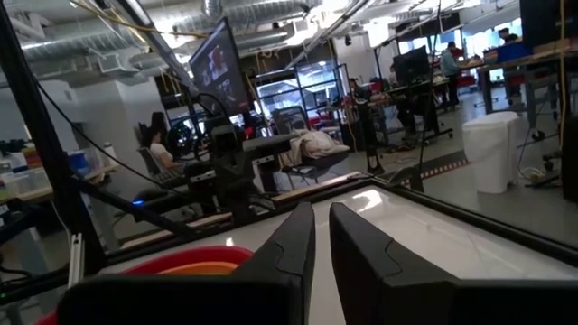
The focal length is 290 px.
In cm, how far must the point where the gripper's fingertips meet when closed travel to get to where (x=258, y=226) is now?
62.6

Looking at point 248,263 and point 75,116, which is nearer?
point 248,263

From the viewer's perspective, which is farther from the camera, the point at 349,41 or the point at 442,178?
the point at 349,41

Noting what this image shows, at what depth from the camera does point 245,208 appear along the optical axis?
74.6 centimetres

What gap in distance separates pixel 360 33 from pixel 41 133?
16.376 ft

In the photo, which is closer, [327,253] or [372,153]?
[327,253]

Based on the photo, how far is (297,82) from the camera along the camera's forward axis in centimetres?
471.1

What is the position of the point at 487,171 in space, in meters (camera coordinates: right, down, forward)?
(1.496, 0.056, 2.212)

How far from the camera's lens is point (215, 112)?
63.7cm

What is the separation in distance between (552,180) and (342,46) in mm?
3530

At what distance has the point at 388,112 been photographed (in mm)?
4039

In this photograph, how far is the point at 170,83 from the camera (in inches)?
179.33

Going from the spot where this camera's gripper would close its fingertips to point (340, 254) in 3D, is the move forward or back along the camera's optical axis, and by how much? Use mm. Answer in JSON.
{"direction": "back", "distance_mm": 20}

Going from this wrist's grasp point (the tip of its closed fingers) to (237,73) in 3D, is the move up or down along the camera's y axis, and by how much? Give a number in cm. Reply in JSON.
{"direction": "up", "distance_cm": 37.0}

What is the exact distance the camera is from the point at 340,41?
4788 millimetres

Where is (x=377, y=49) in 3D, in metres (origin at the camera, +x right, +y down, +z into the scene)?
(1.413, -1.878, 4.781)

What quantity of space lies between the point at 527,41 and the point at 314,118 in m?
2.75

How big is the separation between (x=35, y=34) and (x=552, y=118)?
17.838 ft

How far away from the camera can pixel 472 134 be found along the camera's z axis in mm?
2217

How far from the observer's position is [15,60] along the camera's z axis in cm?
58.3

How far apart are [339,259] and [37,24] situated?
168.87 inches

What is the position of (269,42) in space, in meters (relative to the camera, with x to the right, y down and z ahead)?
(-0.331, -1.886, 4.558)

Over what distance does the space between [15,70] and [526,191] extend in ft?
9.01

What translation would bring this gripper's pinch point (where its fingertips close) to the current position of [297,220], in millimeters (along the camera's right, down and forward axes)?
(-9, -2, -22)

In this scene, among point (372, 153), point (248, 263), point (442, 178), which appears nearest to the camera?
point (248, 263)

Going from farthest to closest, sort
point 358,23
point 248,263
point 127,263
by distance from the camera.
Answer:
point 358,23, point 127,263, point 248,263

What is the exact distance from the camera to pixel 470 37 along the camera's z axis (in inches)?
170.82
